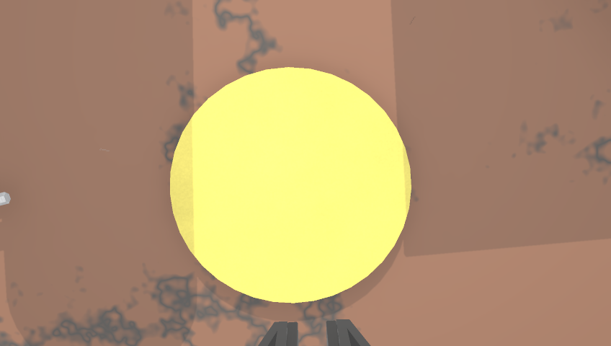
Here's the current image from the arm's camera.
[request] What is the forward (approach-axis) distance from the jaw tips to the spot at <3, 218>, in centimetres? Round it. Spell it out.
[reply] eight centimetres
[request] How much space is there between your fingertips and the coaster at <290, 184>, in centimetres? Round it. Spell it out.
[reply] eight centimetres
[request] Looking at this frame, should the TCP go left to align with the spot at <537, 163>?
[reply] nope
[request] how much distance between gripper fingers and the spot at <376, 137>
Use centimetres. Round it. Spell it out.
[reply] nine centimetres
